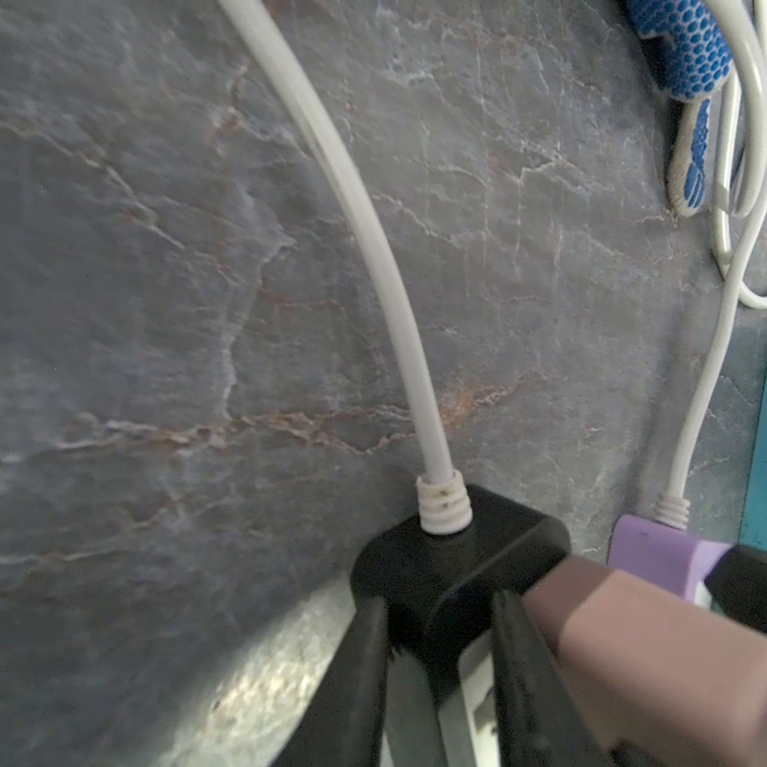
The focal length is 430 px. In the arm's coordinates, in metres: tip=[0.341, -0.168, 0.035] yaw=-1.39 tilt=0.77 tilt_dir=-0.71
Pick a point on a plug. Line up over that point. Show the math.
Plug: pixel (659, 663)
Where the gripper would land: (427, 626)
Gap right in the picture: about 0.022 m
Gap up in the picture: about 0.003 m
Picture right, in the arm's axes = (cos(yaw), sin(yaw)) = (cos(-1.39), sin(-1.39)) = (0.180, -0.984)
Picture up, in the arm's axes = (-sin(yaw), cos(yaw)) = (0.984, 0.180)
Move = gap right * picture right + gap up * picture up = 0.022 * (0.180, -0.984) + 0.003 * (0.984, 0.180) = (0.007, -0.021) m
Goal = tip + move = (0.341, -0.168) + (0.007, -0.021) = (0.348, -0.189) m
Distance to move = sqrt(0.007^2 + (-0.021)^2) = 0.022 m
Already lined up (within 0.02 m)? 0.022 >= 0.02, so no
